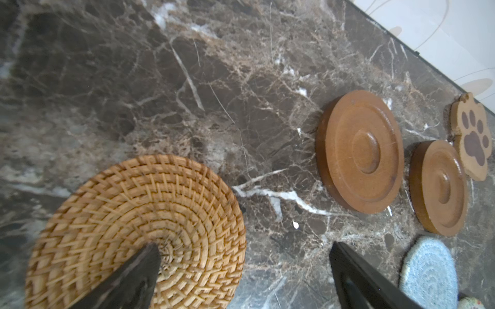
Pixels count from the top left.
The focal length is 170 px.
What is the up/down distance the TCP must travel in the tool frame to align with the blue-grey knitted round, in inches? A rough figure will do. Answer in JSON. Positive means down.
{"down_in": 4}
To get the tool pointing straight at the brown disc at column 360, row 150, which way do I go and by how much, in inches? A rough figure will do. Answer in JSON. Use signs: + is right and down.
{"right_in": 4, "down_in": -1}
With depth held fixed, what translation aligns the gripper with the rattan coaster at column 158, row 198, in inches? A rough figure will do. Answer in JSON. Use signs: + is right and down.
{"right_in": -2, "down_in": -1}
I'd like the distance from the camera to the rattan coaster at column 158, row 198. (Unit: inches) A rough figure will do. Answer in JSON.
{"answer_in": 4}
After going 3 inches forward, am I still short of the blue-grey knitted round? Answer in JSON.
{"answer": false}
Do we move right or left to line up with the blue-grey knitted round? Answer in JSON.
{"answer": "right"}
